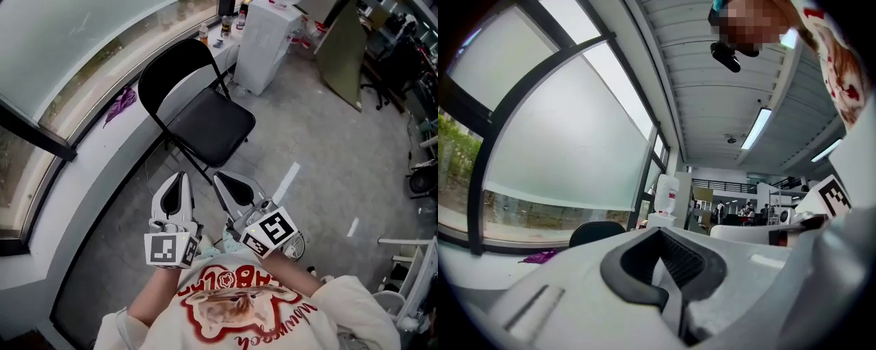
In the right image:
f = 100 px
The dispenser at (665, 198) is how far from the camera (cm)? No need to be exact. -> 110 centimeters.
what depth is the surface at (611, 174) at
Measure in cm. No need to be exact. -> 110 centimeters.
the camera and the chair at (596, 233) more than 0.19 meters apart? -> Yes.
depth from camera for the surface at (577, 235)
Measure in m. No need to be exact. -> 0.37 meters.
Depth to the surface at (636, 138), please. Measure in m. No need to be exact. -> 1.46 meters.
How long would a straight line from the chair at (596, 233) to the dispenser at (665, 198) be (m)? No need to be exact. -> 0.76 meters.
